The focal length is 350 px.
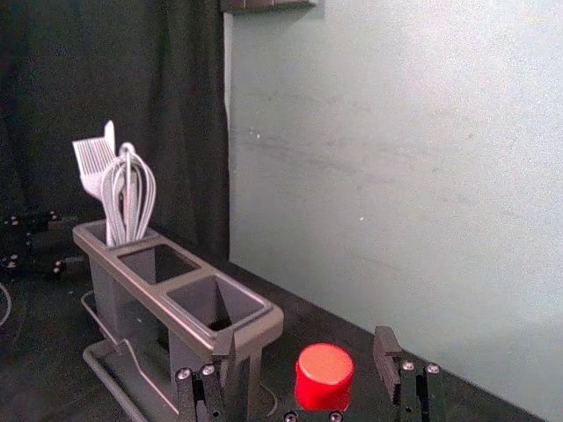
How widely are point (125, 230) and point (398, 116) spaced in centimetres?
55.3

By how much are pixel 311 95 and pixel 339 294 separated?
19.06 inches

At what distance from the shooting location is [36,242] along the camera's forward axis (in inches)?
26.82

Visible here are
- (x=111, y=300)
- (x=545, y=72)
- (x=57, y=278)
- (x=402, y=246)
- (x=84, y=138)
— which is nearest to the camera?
(x=111, y=300)

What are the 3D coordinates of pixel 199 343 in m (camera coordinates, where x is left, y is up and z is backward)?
(0.048, -0.077, -0.202)

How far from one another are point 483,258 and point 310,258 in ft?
1.314

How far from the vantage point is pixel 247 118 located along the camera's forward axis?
0.925 metres

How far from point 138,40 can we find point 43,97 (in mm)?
243

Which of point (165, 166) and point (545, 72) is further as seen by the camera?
point (165, 166)

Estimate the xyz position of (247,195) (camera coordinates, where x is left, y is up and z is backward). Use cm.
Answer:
(9.5, 4.6, -99.3)

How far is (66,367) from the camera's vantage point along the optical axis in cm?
37.5

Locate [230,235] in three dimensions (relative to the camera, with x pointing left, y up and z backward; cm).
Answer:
(15.8, -7.3, -108.1)

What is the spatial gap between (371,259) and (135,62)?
71.9 cm

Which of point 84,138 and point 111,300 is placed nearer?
point 111,300

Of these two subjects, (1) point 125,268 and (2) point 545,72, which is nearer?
(1) point 125,268

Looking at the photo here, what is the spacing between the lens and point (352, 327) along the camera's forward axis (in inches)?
19.07

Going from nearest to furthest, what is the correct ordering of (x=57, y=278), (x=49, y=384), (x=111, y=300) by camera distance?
(x=111, y=300), (x=49, y=384), (x=57, y=278)

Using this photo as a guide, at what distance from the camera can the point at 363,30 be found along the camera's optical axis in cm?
67.8

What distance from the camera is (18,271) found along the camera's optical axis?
375 millimetres

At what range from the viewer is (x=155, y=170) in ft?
3.061

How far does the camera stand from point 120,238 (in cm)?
31.9

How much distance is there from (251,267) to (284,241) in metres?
0.178

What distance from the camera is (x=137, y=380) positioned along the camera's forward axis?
349 millimetres
